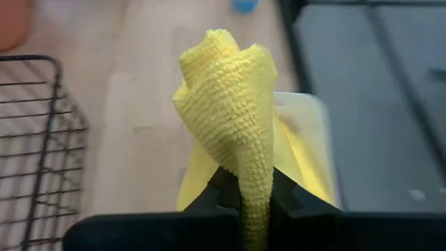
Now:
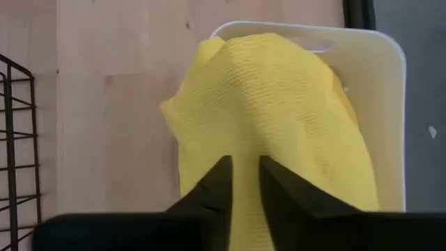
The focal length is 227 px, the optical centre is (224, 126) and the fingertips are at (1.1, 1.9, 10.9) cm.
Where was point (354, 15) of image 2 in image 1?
[302, 84]
